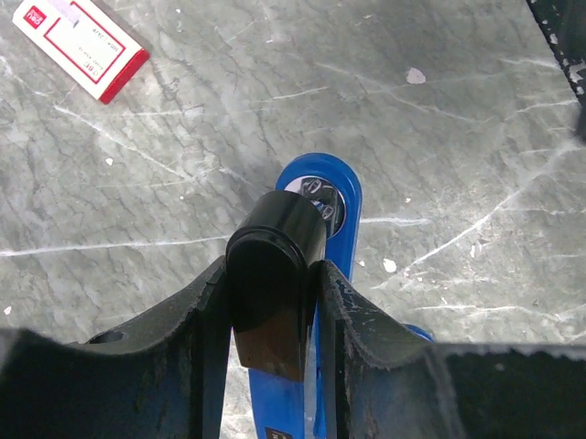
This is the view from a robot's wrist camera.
Question: The point at (489,68): how much farther than the point at (342,368) in centimeters? Return JSON.
Answer: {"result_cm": 13.7}

Question: Where along the depth axis is the point at (163,139), counting from the camera in centimeters? Return JSON.
Answer: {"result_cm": 22.8}

Question: Need depth of the point at (374,169) from the camera. I need it in centimeters. Return JSON.
Answer: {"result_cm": 22.1}

Question: what is distance of the point at (198,186) to the camera
I need it in centimeters. Return JSON.
Answer: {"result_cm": 22.7}

Question: What's the range from the camera to the point at (129,187) in centimeters? Return JSON.
Answer: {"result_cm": 22.9}

Question: the depth at the point at (558,247) in centimeters? Return JSON.
Answer: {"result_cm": 21.6}

